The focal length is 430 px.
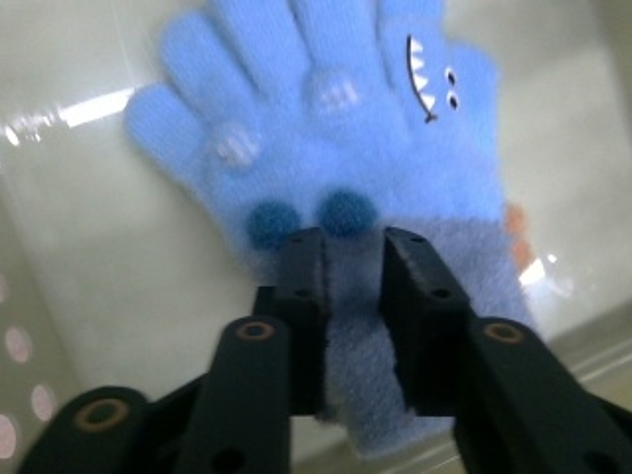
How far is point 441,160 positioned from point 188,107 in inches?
2.69

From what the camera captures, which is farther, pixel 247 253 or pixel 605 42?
pixel 605 42

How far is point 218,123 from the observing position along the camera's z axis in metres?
0.109

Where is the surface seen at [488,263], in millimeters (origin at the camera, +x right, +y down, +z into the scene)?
(44, 7, 108)

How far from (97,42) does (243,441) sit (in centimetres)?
12.2

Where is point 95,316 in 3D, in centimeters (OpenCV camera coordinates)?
(-6.4, 2.3, 12.4)

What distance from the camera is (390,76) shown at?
4.40 inches

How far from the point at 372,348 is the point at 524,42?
0.375 feet

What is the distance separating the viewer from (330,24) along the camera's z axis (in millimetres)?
113

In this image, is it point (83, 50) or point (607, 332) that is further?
point (607, 332)

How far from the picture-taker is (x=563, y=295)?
0.480 ft

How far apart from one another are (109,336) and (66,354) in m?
0.012

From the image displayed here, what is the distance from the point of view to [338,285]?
9.7 centimetres

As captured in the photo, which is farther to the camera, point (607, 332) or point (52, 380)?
point (607, 332)

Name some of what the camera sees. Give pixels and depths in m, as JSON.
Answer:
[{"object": "blue knitted glove", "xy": [332, 127], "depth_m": 0.107}]

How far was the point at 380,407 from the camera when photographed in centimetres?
9.6

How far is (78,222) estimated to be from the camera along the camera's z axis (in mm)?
122

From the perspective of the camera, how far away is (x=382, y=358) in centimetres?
9.6
